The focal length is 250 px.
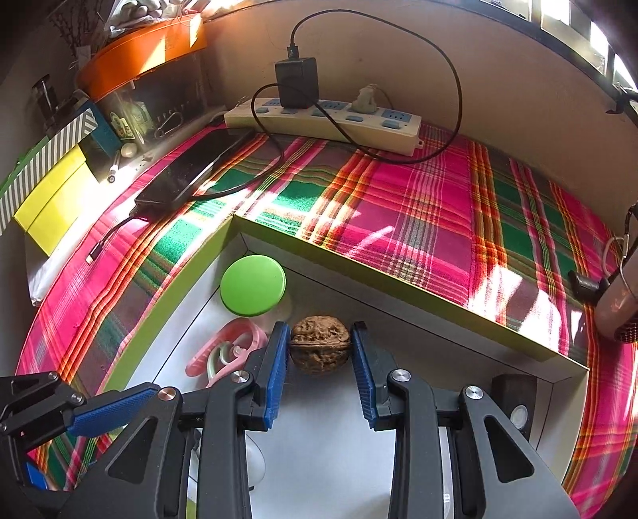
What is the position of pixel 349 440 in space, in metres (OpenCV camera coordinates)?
(0.016, 0.084, 0.098)

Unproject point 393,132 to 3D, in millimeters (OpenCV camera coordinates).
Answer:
(77, -137, 213)

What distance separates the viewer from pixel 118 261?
172 mm

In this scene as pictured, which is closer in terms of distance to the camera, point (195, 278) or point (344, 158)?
point (195, 278)

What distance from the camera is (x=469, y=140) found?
0.851 feet

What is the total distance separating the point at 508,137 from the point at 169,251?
0.427 metres

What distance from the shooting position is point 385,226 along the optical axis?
171mm

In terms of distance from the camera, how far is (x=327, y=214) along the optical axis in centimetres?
17.6

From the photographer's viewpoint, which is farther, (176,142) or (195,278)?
(176,142)

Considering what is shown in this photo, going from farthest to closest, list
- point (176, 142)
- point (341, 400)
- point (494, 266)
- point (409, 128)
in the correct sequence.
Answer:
point (176, 142), point (409, 128), point (494, 266), point (341, 400)

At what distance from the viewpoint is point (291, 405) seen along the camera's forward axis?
0.359 feet

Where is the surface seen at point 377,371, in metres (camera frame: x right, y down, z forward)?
(0.021, 0.036, 0.080)

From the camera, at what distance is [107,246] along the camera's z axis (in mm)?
184

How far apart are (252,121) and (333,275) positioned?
9.86 inches

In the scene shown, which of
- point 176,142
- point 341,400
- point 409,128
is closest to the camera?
point 341,400

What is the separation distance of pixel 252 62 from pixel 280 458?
1.636 ft

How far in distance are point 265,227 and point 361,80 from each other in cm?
30.2

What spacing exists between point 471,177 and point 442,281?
14.9 centimetres

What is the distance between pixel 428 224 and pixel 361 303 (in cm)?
8.9

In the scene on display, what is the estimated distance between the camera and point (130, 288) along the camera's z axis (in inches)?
6.14

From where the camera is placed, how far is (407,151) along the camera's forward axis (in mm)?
222

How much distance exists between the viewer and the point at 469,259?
15.4 centimetres

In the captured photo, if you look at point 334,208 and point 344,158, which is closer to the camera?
point 334,208
